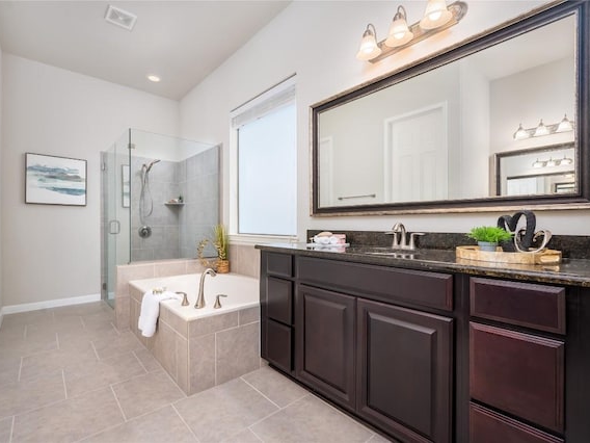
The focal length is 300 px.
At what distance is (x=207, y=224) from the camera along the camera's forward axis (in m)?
3.59

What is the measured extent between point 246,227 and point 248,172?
614 mm

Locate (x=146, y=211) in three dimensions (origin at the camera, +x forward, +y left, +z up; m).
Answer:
(3.42, 1.73, 0.12)

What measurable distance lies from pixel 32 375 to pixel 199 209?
85.0 inches

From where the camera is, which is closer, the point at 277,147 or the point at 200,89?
the point at 277,147

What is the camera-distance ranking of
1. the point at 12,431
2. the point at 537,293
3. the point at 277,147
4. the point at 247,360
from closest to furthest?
the point at 537,293
the point at 12,431
the point at 247,360
the point at 277,147

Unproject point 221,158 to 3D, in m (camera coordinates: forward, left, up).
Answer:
(3.50, 0.87, 0.75)

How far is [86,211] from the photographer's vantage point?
3716mm

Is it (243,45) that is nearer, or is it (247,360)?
(247,360)

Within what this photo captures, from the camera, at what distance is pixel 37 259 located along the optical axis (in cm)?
342

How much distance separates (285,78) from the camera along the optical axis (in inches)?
105

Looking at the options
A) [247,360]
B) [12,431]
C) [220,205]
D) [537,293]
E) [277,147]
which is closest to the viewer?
[537,293]

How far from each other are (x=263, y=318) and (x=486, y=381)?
4.46 feet

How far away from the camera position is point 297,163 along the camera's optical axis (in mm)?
2570

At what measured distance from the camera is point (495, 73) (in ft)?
4.78

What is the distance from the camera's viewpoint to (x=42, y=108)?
3.42m

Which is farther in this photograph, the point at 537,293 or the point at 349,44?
the point at 349,44

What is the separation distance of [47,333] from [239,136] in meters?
2.70

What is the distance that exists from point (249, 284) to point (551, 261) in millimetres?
2210

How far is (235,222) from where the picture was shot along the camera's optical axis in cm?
340

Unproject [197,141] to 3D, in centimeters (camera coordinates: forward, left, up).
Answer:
(384, 127, 104)

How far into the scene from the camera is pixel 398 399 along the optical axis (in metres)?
1.30

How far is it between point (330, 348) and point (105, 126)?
4.00 meters
